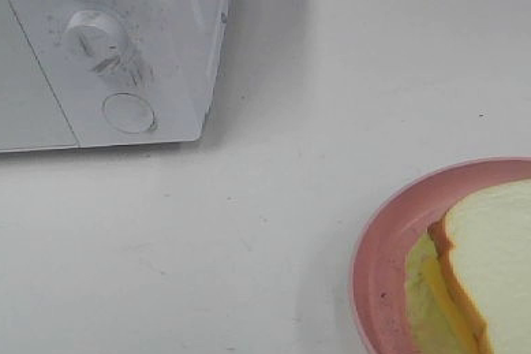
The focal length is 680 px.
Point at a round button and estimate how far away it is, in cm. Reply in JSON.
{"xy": [128, 111], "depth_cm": 49.8}
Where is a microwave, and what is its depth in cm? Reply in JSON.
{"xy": [44, 56], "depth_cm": 46.4}
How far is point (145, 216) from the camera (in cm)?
49.6
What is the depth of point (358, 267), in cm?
42.0
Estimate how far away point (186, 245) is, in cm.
47.5
